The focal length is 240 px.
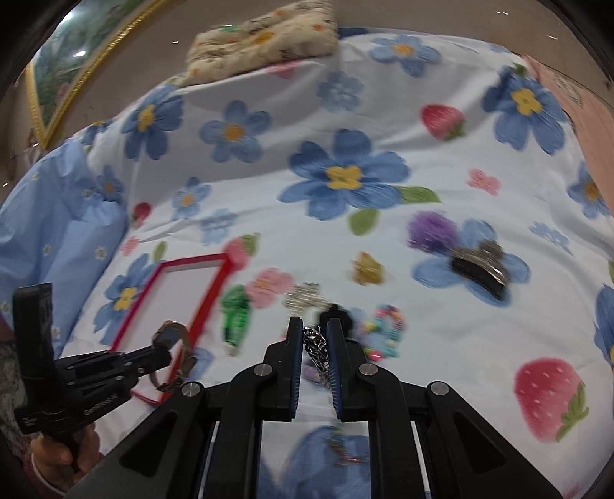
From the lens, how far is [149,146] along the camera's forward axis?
498 millimetres

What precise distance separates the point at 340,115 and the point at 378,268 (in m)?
0.390

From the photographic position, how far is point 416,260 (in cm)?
30.8

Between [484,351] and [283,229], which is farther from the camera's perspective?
[283,229]

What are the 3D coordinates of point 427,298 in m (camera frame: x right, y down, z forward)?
(0.138, 0.043, 0.256)

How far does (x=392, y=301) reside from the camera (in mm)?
271

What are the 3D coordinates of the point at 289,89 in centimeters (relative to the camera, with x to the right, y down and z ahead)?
(-5.3, -40.7, 44.2)

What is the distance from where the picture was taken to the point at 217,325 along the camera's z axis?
1.069 feet

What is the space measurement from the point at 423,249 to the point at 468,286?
94mm

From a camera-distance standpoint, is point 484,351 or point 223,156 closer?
point 484,351

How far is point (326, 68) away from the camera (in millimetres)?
410

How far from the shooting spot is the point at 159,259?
20.26 inches

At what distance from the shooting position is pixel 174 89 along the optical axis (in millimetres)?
424

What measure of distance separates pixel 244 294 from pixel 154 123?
1.830 ft

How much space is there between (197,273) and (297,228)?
0.221m

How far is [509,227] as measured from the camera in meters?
0.290

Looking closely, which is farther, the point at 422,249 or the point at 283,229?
the point at 283,229
